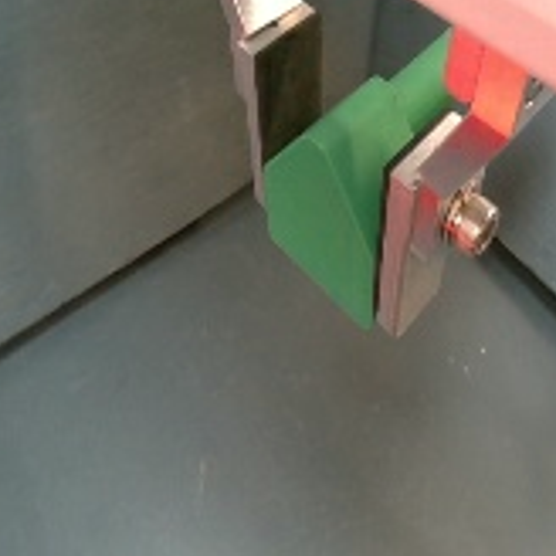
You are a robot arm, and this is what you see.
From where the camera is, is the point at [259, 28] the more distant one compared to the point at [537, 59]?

Yes.

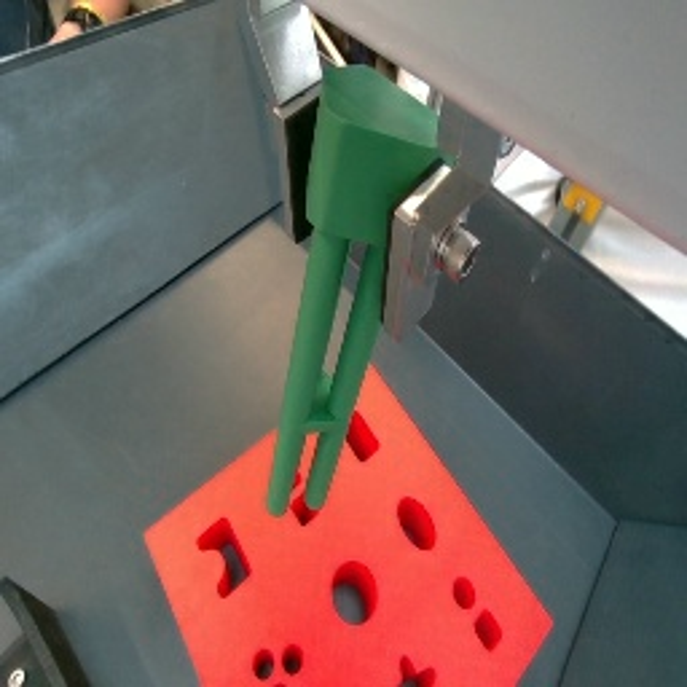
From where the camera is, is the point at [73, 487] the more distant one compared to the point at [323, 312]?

Yes.

